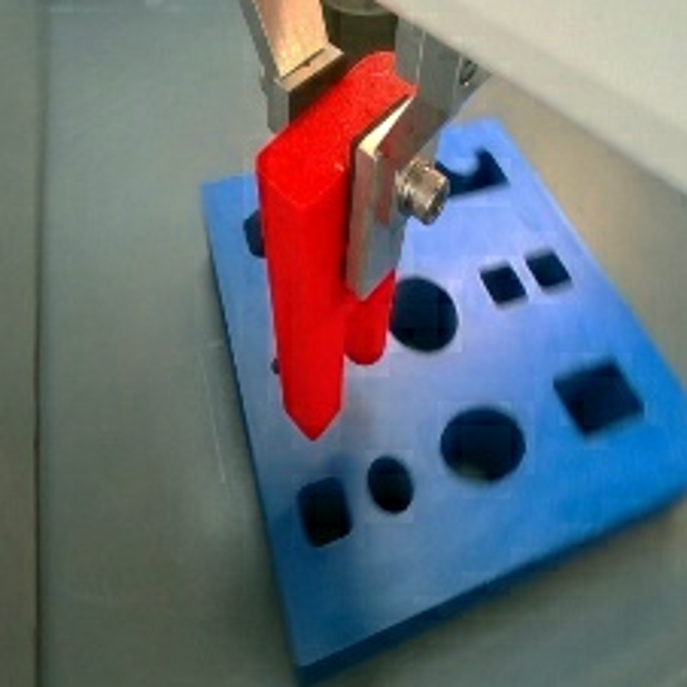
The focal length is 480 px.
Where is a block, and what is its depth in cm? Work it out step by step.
Pixel: (490, 439)
Edges: (250, 435), (650, 343)
Apparent size = √((650 - 250)² + (435 - 343)²) = 410 px
Real size ≈ 22.7 cm
Distance = focal length · real size / apparent size = 480 · 22.7 / 410 = 26.6 cm
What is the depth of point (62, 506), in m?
0.268
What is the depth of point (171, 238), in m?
0.365
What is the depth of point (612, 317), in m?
0.276
